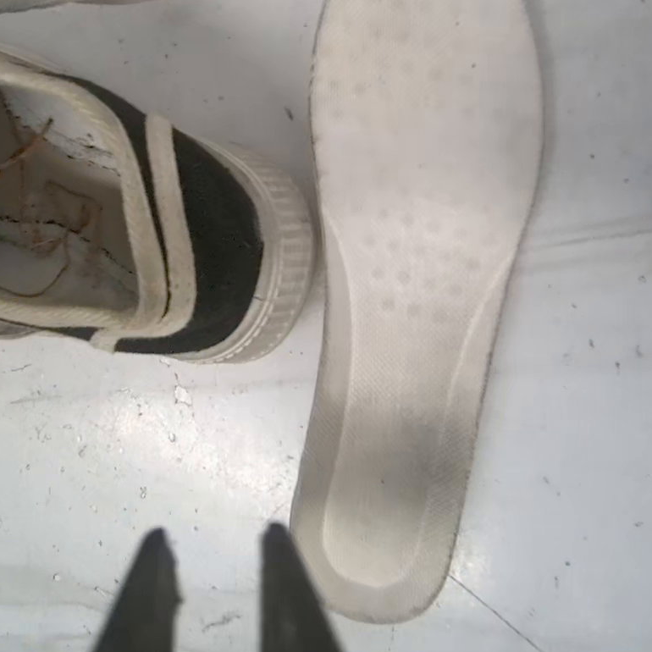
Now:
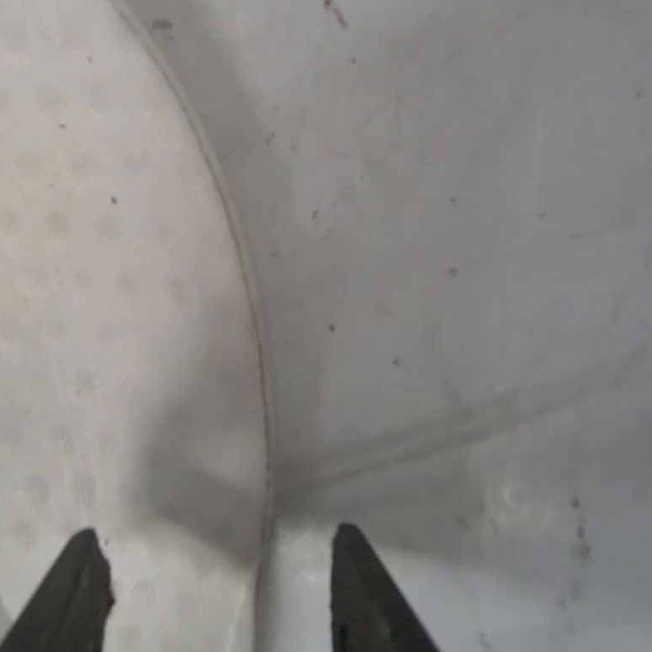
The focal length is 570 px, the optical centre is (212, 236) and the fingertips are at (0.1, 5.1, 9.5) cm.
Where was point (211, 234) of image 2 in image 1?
[529, 87]
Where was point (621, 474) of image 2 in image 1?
out of view
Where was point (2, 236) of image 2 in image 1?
[401, 75]
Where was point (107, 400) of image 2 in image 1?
[435, 174]
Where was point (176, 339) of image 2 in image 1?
[490, 142]
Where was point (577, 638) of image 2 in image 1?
out of view
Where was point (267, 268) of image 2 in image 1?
[562, 116]
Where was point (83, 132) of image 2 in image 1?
[468, 29]
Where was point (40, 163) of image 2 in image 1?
[436, 41]
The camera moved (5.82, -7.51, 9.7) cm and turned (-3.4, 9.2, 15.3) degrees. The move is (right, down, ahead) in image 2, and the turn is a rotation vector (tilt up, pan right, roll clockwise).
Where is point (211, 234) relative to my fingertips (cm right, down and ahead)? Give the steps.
In image 1: (529, 87)
Lens distortion: small, but non-square pixels can throw off triangulation
Depth ≈ 9.3 cm
Right of the camera = (x − centre x) × depth ÷ focal length = (211 − 212) × 9.3 ÷ 570 = 0.0 cm
Down from the camera = (y − centre y) × depth ÷ focal length = (234 − 236) × 9.3 ÷ 570 = 0.0 cm
From the fingertips = (right, down, depth) − fingertips = (0.0, 0.0, 9.3) − (0.1, 5.1, 9.5) = (-0.1, -5.1, -0.2) cm
Between the fingers? no
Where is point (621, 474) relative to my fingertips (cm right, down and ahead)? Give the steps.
In image 1: out of view, so can't triangulate
Depth ≈ 8.9 cm
Right of the camera ≈ 6.4 cm
Down from the camera ≈ 3.5 cm
From the fingertips = (right, down, depth) − fingertips = (6.4, 3.5, 8.9) − (0.1, 5.1, 9.5) = (6.3, -1.6, -0.6) cm
Between the fingers? no
